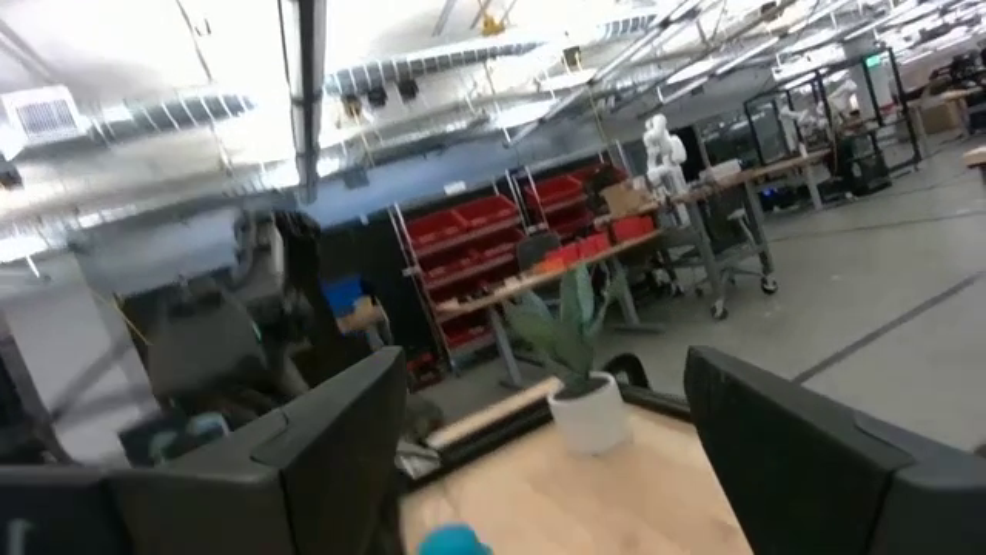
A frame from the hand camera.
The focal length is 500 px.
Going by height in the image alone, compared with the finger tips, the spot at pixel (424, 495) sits lower.
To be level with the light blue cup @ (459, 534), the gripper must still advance 10.6 inches.
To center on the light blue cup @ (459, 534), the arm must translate left.
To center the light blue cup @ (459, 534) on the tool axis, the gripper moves 1.8 inches left and 13.6 inches down.
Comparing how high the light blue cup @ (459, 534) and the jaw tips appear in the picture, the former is lower.
